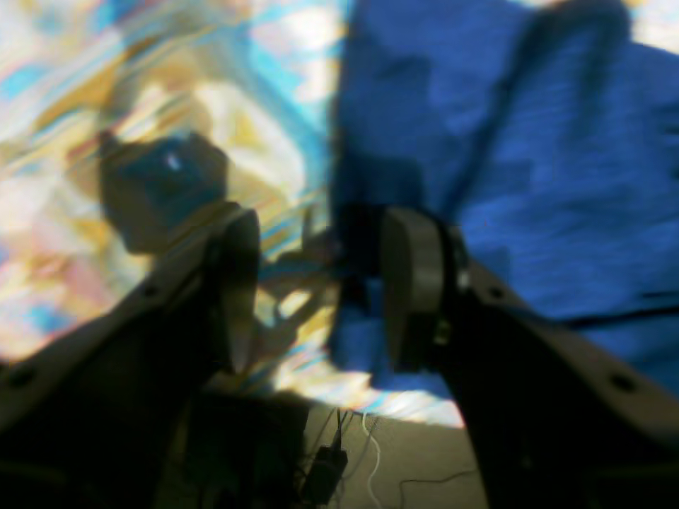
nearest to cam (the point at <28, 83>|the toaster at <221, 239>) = not in this picture
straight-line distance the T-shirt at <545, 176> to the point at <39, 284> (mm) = 206
